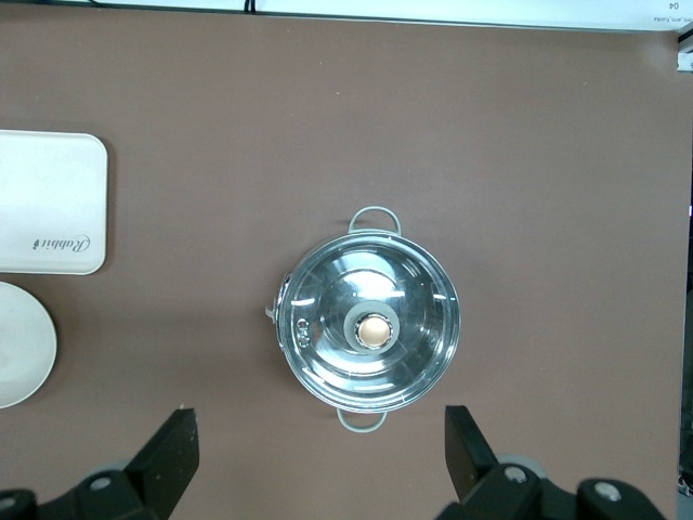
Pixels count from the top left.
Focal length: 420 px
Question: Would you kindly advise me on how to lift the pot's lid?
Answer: Grip the round knob at the centre of the lid and lift it straight up.

Question: Measure how far the point at column 27, row 139 and the point at column 66, row 169 are from each other. I need it in cm.
Answer: 7.4cm

Question: Out of the pot at pixel column 368, row 323 and the tray at pixel column 49, row 217, which one is the farther away?
Answer: the tray

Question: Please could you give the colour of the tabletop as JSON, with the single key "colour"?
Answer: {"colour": "brown"}

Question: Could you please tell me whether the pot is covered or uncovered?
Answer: Covered with a lid

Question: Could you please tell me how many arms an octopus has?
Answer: An octopus has eight arms.

Question: Please determine how far apart the pot at pixel column 368, row 323 and the tray at pixel column 49, row 217 are. I need it in cm.
Answer: 53.4cm

